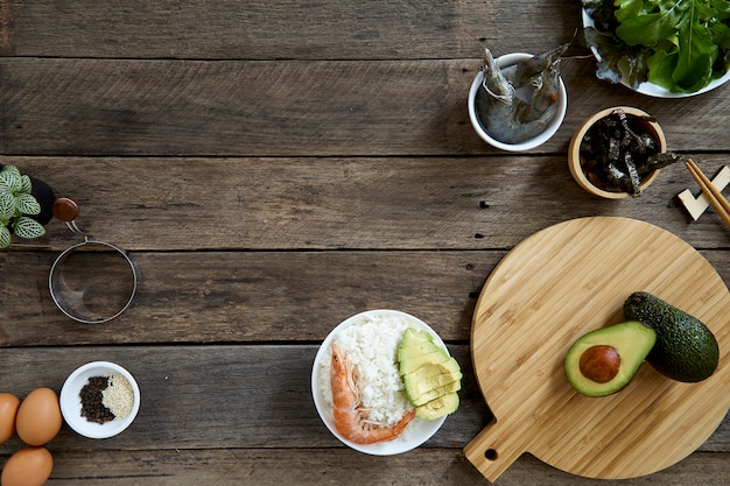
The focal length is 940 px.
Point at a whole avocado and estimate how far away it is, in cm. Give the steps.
Position in the image: (675, 338)
Edges: (632, 294), (709, 375)
Span in the image = √((709 − 632)² + (375 − 294)²) = 112 px
Real span ≈ 10.5 cm
Distance = focal length × real span ÷ span in the image = 940 × 10.5 ÷ 112 = 88.1 cm
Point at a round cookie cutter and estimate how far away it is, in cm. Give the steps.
Position in the image: (90, 275)
Edges: (60, 198), (110, 319)
Span in the image = √((110 − 60)² + (319 − 198)²) = 131 px
Real span ≈ 13.0 cm
Distance = focal length × real span ÷ span in the image = 940 × 13.0 ÷ 131 = 93.3 cm
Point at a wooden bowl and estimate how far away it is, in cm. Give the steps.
Position in the image: (581, 162)
Edges: (573, 177), (657, 122)
Span in the image = √((657 − 573)² + (177 − 122)²) = 100 px
Real span ≈ 9.8 cm
Distance = focal length × real span ÷ span in the image = 940 × 9.8 ÷ 100 = 92.1 cm
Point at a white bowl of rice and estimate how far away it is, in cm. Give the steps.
Position in the image: (373, 377)
Edges: (358, 314), (392, 453)
Span in the image = √((392 − 358)² + (453 − 314)²) = 143 px
Real span ≈ 13.5 cm
Distance = focal length × real span ÷ span in the image = 940 × 13.5 ÷ 143 = 88.7 cm
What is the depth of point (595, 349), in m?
0.880
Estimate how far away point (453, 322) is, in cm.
94.6
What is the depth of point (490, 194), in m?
0.952
